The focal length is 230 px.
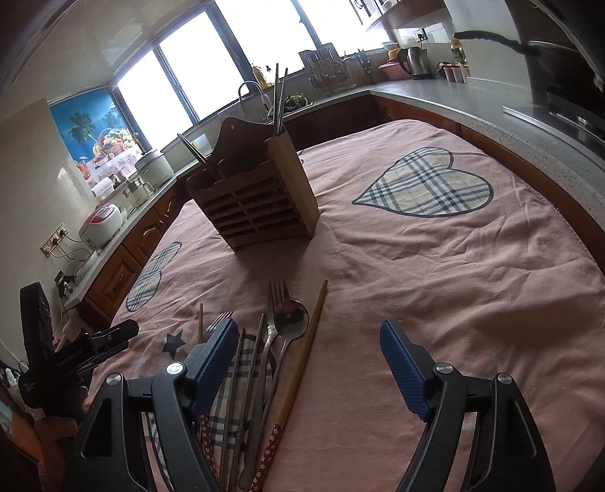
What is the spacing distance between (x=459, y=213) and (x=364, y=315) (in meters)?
0.162

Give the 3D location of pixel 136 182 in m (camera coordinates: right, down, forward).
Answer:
(-1.250, -0.566, 1.295)

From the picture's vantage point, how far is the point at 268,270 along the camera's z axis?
11.49 inches

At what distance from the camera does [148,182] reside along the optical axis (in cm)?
144.0

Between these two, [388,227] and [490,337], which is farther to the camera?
[388,227]

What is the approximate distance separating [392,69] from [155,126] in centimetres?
229.5

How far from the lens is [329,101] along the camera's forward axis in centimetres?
111.1

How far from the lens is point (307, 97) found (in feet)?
4.889

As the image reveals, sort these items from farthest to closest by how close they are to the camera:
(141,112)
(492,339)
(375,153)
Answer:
1. (141,112)
2. (375,153)
3. (492,339)

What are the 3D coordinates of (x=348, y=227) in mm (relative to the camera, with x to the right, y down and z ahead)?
(52, -41, 291)

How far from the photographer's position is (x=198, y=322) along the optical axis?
27.4 centimetres

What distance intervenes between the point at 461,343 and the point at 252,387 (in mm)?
177

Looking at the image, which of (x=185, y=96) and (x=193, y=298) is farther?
(x=185, y=96)

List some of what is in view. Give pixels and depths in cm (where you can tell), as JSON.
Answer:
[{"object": "spoon", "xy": [290, 316], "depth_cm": 20.6}, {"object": "kettle", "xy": [413, 60]}, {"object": "wooden utensil holder", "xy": [257, 200], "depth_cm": 28.3}]

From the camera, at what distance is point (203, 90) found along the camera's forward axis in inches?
62.99

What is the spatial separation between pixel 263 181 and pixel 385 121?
110.5 cm

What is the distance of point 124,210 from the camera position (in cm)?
131.5

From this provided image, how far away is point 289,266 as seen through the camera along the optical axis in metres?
0.281
